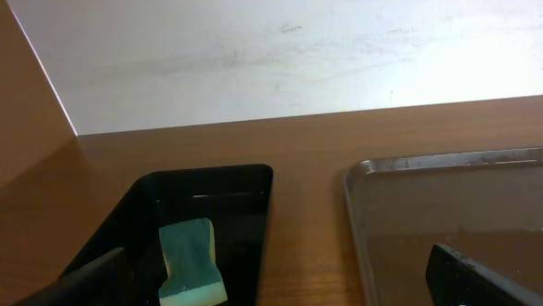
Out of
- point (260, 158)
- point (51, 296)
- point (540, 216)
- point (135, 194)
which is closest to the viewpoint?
point (51, 296)

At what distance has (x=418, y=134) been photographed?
48.9cm

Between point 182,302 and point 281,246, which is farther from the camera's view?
point 281,246

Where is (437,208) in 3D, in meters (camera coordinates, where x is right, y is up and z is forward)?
(0.190, -0.064, 0.337)

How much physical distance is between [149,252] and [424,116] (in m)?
0.497

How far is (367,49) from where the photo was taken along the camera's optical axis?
0.553 metres

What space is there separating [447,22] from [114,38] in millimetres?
620

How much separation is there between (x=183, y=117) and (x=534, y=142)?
0.625 metres

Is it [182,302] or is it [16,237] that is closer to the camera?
[182,302]

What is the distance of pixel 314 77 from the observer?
59.0cm

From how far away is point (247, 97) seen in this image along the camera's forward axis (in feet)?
2.051

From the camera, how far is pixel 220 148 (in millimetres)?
550

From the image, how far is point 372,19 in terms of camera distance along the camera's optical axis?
527mm

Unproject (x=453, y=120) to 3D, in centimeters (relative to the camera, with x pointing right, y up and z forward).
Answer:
(31.7, 5.7, 51.2)

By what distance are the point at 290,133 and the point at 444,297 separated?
484 mm

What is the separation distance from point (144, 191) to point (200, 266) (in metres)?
0.173

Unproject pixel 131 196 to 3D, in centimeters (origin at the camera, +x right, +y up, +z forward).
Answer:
(-17.5, -5.5, 38.2)

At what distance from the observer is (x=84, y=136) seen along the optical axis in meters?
0.707

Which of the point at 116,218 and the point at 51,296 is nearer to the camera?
the point at 51,296

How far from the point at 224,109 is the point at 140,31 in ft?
0.704

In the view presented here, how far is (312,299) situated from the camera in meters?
0.265

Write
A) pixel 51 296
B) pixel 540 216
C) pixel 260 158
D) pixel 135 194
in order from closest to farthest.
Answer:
pixel 51 296 < pixel 540 216 < pixel 135 194 < pixel 260 158

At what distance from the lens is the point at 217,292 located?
0.856 feet
